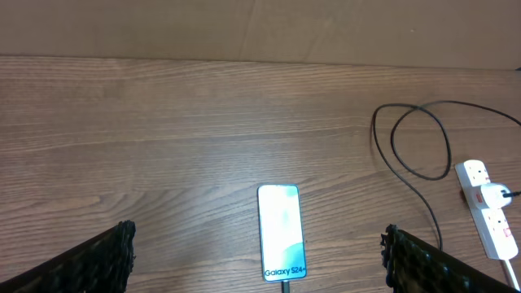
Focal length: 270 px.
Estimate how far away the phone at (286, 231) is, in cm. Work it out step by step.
Real size ≈ 7.4 cm
Opposite edges: (261, 234), (302, 230)
Size in the image = √((302 − 261)² + (234 − 230)²) = 41 px
Distance from the camera = focal length × real size ÷ size in the image = 270 × 7.4 ÷ 41 = 48.7 cm
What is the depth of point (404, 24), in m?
0.52
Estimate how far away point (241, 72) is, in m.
0.54
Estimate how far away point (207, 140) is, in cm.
48.4
